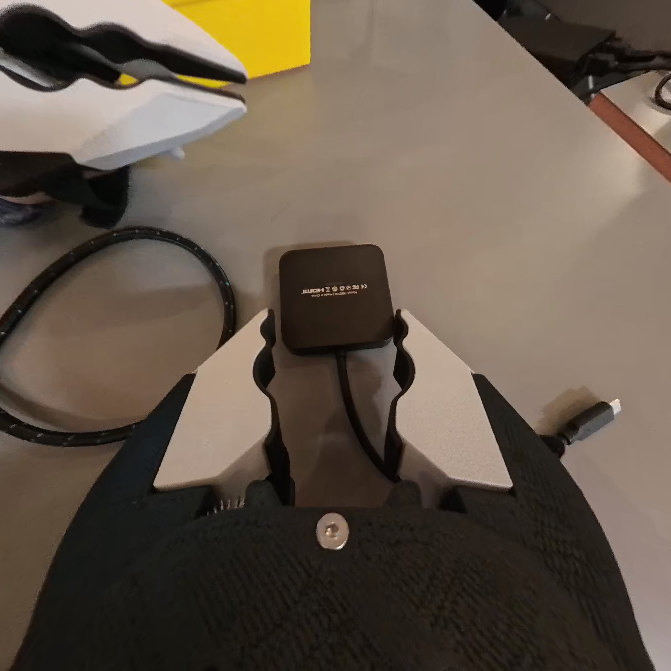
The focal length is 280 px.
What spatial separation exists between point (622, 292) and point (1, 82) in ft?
0.97

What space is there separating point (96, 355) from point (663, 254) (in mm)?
345

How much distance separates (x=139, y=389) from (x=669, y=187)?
0.36 metres

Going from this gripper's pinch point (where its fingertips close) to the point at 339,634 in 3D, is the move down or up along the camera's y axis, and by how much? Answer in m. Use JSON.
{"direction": "down", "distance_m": 0.055}

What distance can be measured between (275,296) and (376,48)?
0.24 metres

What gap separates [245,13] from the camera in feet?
0.65

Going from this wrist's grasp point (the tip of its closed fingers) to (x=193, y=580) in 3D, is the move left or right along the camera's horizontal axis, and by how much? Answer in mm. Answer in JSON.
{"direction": "left", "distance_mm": 22}

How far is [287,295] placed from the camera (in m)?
0.16

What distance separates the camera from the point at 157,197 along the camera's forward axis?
195mm

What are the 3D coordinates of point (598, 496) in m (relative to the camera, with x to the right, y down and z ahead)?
(0.125, 0.077, 0.134)

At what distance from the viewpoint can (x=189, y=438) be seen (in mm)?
71

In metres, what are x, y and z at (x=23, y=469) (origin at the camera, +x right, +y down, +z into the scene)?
(-0.156, 0.067, 0.141)

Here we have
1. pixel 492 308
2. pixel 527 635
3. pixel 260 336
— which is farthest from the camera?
pixel 492 308

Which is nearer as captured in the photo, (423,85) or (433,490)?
(433,490)

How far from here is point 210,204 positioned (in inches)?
7.57

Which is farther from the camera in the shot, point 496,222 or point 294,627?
point 496,222

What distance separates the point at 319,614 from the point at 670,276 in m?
0.25

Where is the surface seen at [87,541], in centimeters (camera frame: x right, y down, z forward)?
(-4.6, 3.8, 5.2)

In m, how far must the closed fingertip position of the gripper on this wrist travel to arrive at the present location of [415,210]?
0.10

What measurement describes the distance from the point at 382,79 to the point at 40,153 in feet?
0.79

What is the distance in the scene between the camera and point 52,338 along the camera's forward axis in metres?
0.16

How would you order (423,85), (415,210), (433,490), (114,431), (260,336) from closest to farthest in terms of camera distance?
(433,490), (260,336), (114,431), (415,210), (423,85)

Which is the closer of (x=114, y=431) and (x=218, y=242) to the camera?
(x=114, y=431)

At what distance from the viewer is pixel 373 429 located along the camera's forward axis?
0.476 ft

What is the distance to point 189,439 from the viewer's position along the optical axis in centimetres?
7.1

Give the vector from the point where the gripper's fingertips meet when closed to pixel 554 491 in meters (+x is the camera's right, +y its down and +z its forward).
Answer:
(0.047, 0.046, -0.093)

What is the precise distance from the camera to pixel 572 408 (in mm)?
147
